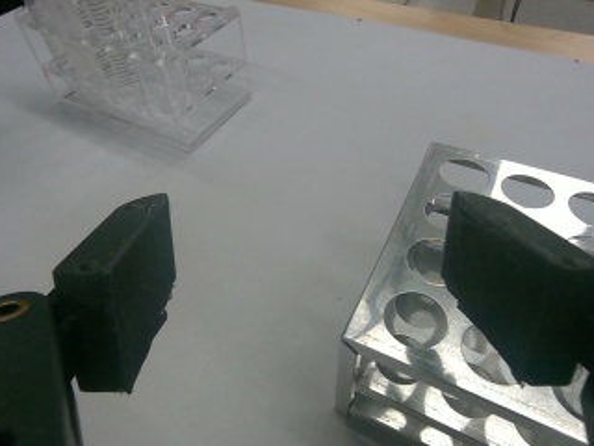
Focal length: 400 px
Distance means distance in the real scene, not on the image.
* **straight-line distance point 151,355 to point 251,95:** 222 mm
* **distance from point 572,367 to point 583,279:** 18 mm
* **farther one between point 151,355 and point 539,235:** point 151,355
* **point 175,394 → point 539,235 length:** 163 mm
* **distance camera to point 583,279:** 70 mm
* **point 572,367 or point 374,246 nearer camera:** point 572,367
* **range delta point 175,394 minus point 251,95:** -150 mm
